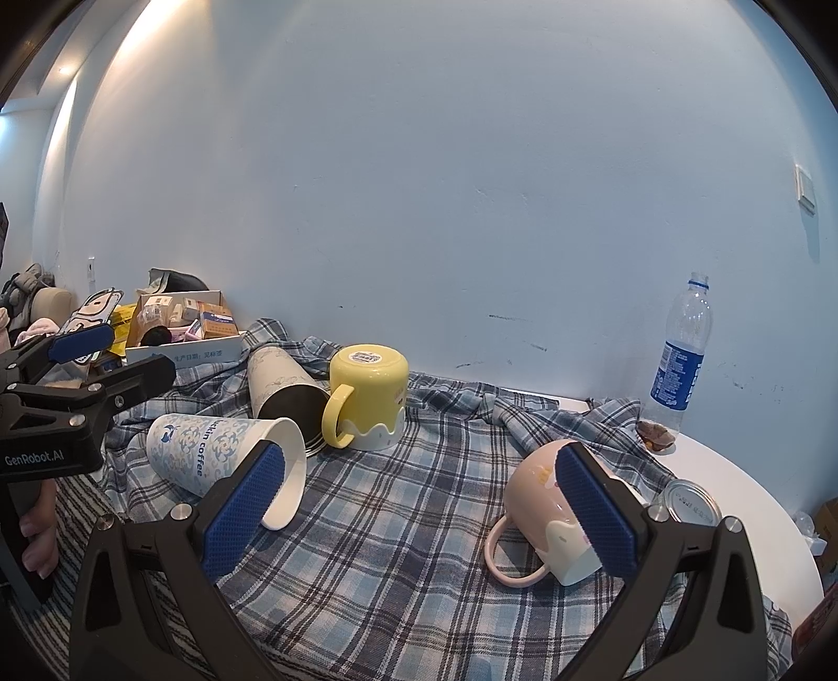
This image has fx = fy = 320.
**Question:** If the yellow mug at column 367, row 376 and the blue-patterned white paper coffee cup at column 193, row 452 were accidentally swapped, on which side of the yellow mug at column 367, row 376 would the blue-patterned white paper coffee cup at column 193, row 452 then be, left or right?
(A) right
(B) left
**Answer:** (A) right

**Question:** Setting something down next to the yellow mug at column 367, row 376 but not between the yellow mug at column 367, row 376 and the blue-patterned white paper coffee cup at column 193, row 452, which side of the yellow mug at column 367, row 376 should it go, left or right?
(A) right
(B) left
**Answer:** (A) right

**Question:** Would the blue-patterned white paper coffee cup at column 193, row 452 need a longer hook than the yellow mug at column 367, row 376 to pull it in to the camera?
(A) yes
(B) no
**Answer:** (B) no

